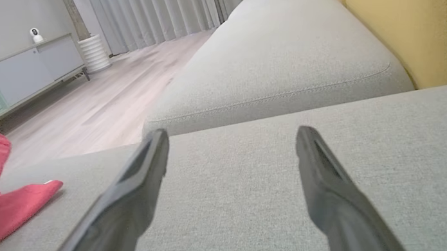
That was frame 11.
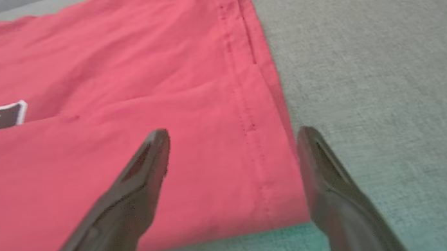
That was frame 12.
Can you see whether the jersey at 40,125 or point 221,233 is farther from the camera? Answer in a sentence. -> Out of the jersey at 40,125 and point 221,233, the one further from the camera is the jersey at 40,125.
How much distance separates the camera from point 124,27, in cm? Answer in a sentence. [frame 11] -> The depth of point 124,27 is 405.0 cm.
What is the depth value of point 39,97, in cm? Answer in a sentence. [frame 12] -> The range from the camera to point 39,97 is 19.8 cm.
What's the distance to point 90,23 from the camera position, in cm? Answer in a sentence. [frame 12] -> Point 90,23 sits 25.3 cm from the camera.
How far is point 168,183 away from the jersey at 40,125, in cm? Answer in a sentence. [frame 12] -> Point 168,183 and the jersey at 40,125 sit about 8.7 cm from each other.
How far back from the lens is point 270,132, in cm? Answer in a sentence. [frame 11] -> Point 270,132 sits 38.9 cm from the camera.
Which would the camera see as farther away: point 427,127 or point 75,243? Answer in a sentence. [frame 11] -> Seen from the camera, of point 427,127 and point 75,243 the further one is point 427,127.
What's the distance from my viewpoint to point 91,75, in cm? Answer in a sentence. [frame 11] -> Measured from the camera, point 91,75 is 344.2 cm away.
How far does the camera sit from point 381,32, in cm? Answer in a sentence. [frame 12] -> Looking through the camera, point 381,32 is about 19.2 cm away.
